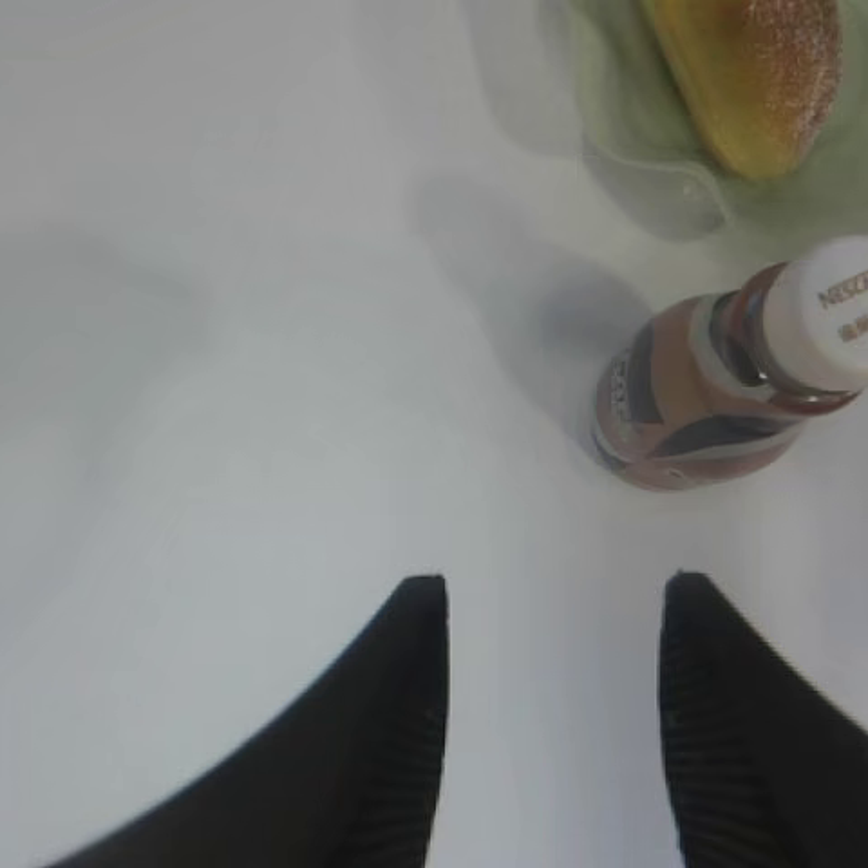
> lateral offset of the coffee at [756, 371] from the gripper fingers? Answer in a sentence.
For the fingers to line up with the coffee at [756, 371], the hand should shift 0.049 m to the right.
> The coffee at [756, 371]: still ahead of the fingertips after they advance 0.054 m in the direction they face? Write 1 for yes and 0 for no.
1
